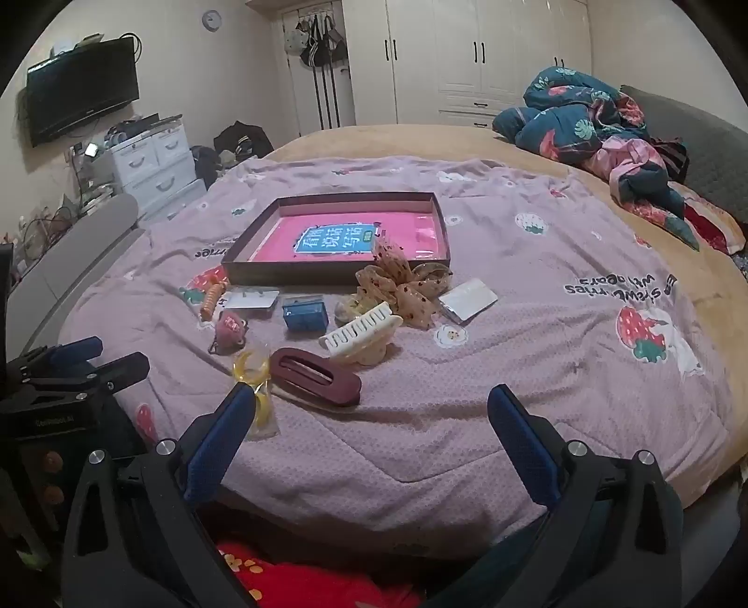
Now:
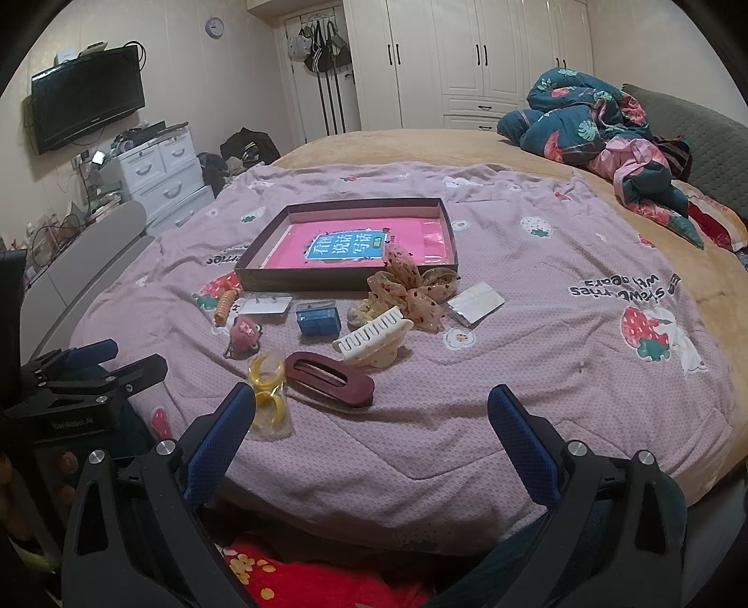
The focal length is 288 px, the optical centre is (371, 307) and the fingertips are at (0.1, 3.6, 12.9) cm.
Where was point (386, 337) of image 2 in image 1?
[374, 334]
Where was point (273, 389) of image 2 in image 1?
[257, 386]
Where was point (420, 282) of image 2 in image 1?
[410, 277]
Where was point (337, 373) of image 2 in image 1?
[324, 371]
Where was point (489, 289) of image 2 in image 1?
[482, 285]
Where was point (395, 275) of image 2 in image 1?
[385, 270]
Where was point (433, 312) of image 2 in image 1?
[423, 308]
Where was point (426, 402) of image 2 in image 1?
[415, 402]
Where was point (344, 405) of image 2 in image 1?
[330, 404]
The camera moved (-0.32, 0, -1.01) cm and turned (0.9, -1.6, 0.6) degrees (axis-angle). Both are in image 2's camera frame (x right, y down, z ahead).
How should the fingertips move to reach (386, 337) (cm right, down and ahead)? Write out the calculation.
Same point in image 1: (374, 334)
Lens distortion: small
Corrected for the turn = (374, 334) rotated by (-0.9, 1.6, -0.6) degrees = (382, 339)
Shift in x = 382 - 386 = -4 px, too small to triangulate
Estimated depth: about 26.5 cm
Right of the camera = (x - centre x) * depth / focal length = (386 - 371) * 26.5 / 288 = 1.4 cm
Down from the camera = (y - centre y) * depth / focal length = (337 - 307) * 26.5 / 288 = 2.8 cm
Offset = (right, down, depth) - fingertips = (1.4, 2.8, 26.5) - (0.1, 3.6, 12.9) = (1.3, -0.8, 13.6) cm
Between the fingers? no
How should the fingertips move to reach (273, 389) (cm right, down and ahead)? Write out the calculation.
Same point in image 1: (257, 386)
Lens distortion: small
Corrected for the turn = (257, 386) rotated by (-0.9, 1.6, -0.6) degrees = (267, 391)
Shift in x = 267 - 273 = -6 px, too small to triangulate
Estimated depth: about 25.0 cm
Right of the camera: about -9.1 cm
Down from the camera: about 7.6 cm
Offset = (right, down, depth) - fingertips = (-9.1, 7.6, 25.0) - (0.1, 3.6, 12.9) = (-9.2, 4.0, 12.1) cm
Between the fingers? no
